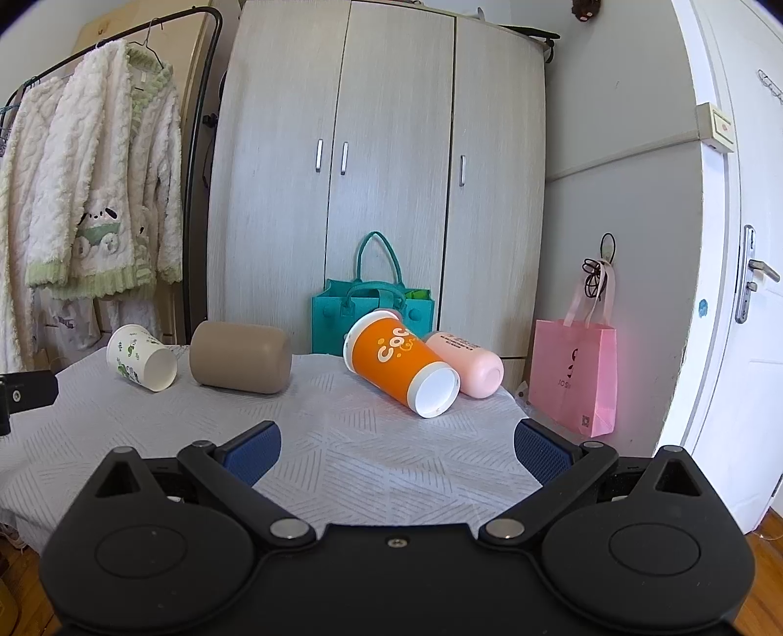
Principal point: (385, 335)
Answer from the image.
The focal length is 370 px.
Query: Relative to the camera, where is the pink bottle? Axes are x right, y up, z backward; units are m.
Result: (0.098, -0.033, -0.408)
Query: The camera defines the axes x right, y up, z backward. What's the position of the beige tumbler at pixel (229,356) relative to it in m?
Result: (-0.173, -0.016, -0.356)
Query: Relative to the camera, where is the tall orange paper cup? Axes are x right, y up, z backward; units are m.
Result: (-0.016, -0.010, -0.398)
